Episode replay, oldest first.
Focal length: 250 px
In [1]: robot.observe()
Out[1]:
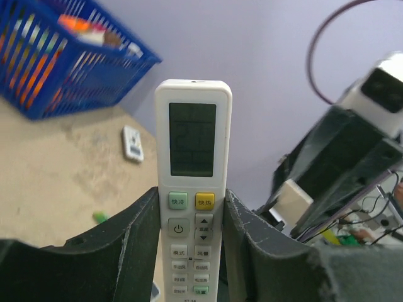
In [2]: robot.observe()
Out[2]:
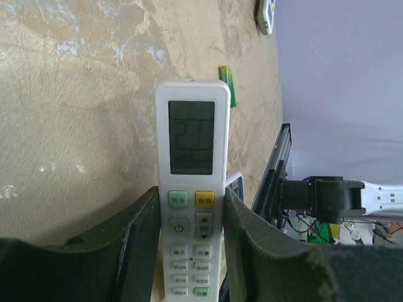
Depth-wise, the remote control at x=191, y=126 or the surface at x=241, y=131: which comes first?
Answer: The remote control at x=191, y=126
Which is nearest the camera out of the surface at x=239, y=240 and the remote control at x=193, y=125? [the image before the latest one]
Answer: The surface at x=239, y=240
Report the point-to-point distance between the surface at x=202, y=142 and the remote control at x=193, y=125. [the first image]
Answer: 1.0 centimeters
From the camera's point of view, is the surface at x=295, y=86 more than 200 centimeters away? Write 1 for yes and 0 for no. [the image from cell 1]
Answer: 0
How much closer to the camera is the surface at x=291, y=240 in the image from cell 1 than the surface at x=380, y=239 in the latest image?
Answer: 74.1 centimeters
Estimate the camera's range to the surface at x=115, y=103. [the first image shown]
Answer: 76.1 centimeters
